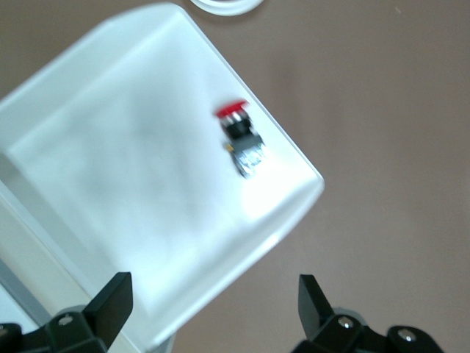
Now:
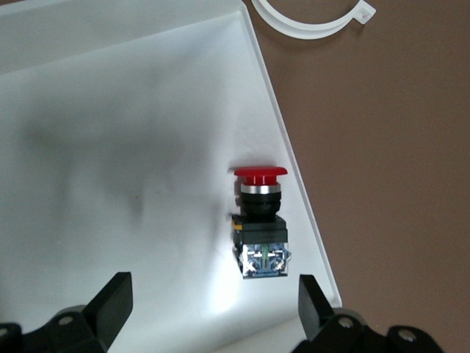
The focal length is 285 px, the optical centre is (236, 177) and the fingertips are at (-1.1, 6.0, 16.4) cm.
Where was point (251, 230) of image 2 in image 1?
[237, 145]
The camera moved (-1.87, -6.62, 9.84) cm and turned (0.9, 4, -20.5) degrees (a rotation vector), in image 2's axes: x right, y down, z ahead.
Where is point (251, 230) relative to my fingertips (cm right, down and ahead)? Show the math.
In image 1: (237, 145)
Lens distortion: small
With the camera's turn undone = (237, 145) rotated by (-0.9, -4, 20.5) degrees = (228, 148)
Parallax in y = 148 − 230 = -82 px
Pixels from centre = 148 − 177 = -29 px
Depth = (focal length × move down − pixels from centre × move ahead) ÷ parallax = (285 × (-6.62) − (-29) × 9.84) ÷ (-82) = (-1886.7 − (-285.36)) ÷ (-82) = -1601.34 ÷ (-82) = 19.5 cm
Right of the camera = (x − centre x) × depth ÷ focal length = (251 − 236) × 19.5 ÷ 285 = 1.0 cm
Down from the camera = (y − centre y) × depth ÷ focal length = (230 − 177) × 19.5 ÷ 285 = 3.6 cm
From the fingertips = (right, down, depth) − fingertips = (1.0, 3.6, 19.5) − (-1.1, 6.0, 16.4) = (2.1, -2.4, 3.1) cm
Between the fingers? no
